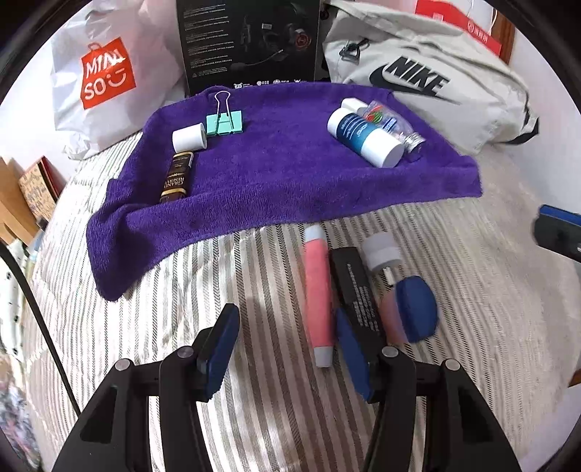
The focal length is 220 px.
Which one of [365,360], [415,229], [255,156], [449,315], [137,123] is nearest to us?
[365,360]

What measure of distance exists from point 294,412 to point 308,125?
0.892 ft

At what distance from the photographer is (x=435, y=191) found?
0.166 meters

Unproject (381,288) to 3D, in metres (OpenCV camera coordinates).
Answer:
(0.062, 0.024, 0.136)

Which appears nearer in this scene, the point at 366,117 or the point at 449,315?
the point at 449,315

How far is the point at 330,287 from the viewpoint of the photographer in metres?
0.130

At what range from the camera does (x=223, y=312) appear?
10.8 cm

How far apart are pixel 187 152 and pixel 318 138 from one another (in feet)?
0.449

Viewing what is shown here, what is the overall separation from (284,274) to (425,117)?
1.070ft

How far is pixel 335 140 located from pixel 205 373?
234 mm

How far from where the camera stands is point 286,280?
5.54 inches

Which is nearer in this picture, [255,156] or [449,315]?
[449,315]

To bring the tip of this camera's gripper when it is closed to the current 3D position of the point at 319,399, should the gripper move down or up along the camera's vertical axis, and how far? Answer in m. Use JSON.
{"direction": "down", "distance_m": 0.046}

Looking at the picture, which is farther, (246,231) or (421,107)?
(421,107)

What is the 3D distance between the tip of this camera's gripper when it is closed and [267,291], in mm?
17

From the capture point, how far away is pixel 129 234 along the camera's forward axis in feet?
0.399

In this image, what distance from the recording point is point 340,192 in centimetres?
14.4

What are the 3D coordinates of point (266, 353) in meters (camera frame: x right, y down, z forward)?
(-0.012, 0.057, 0.118)

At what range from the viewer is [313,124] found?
0.232 m

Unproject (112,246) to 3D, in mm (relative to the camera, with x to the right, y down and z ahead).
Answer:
(-111, -4, 110)

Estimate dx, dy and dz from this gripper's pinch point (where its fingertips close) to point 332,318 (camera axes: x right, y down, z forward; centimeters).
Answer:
(2.6, 0.3, -1.0)

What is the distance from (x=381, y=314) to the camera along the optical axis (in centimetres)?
12.2

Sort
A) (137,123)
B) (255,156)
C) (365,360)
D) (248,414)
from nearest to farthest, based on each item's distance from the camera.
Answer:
(365,360)
(248,414)
(255,156)
(137,123)

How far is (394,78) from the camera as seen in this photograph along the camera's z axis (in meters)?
0.227

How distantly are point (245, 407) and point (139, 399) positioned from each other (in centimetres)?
6.4

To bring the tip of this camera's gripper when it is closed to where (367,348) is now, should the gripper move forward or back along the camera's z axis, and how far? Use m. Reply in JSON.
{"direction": "back", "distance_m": 0.052}

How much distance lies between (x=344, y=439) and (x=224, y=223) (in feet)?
0.509
